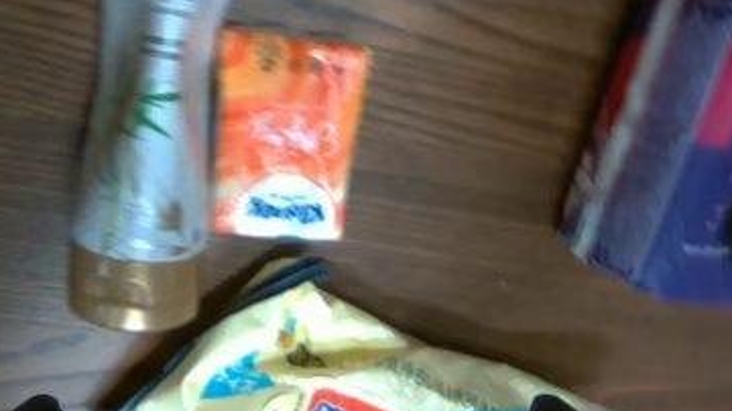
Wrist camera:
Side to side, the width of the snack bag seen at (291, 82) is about 4.7 centimetres.
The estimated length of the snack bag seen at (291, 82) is 7.2 centimetres.
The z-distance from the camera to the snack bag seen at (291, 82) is 22.6 centimetres.
